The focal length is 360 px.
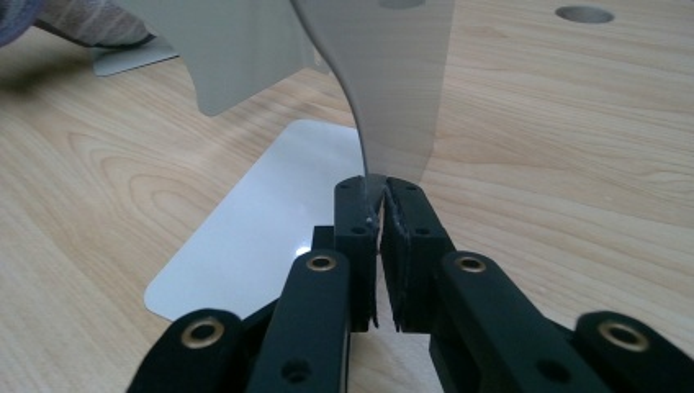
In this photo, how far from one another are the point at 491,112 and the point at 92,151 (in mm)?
245

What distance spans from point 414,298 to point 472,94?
197 mm

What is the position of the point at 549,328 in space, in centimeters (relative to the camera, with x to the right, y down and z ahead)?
(3.2, 2.1, 5.6)

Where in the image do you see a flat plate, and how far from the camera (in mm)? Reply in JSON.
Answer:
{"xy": [262, 238], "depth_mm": 159}

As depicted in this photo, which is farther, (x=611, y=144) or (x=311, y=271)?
(x=611, y=144)

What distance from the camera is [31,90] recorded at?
27.1 centimetres

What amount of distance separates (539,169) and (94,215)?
0.225m

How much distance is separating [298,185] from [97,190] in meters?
0.107

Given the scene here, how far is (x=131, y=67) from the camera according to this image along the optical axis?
29.2cm

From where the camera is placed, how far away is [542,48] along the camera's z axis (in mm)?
286

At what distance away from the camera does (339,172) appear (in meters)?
0.188

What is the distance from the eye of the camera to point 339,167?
191mm

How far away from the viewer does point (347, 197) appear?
0.097 meters

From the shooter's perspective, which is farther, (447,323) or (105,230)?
(105,230)

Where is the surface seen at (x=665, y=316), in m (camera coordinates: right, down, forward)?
(0.113, 0.043, 0.125)

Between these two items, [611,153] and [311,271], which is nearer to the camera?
[311,271]

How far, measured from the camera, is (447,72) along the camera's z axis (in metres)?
0.263

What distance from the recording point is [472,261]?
74 millimetres
